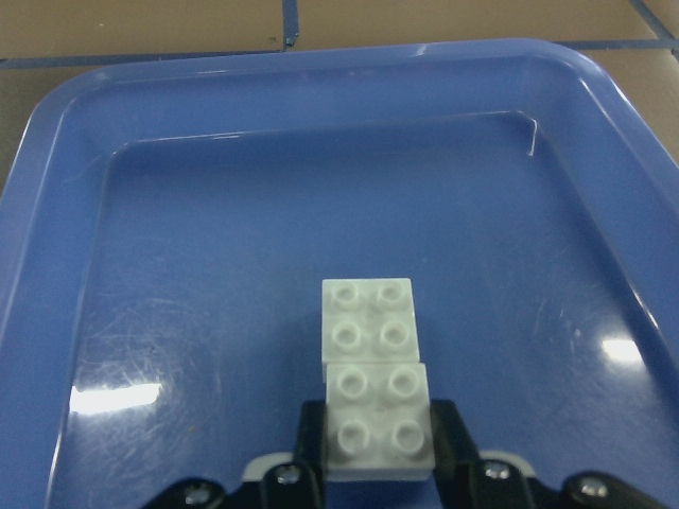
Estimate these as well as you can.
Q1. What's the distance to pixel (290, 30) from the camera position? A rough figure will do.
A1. 314 millimeters

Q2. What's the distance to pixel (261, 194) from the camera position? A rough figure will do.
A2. 227 millimeters

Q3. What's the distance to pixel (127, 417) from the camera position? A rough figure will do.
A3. 166 millimeters

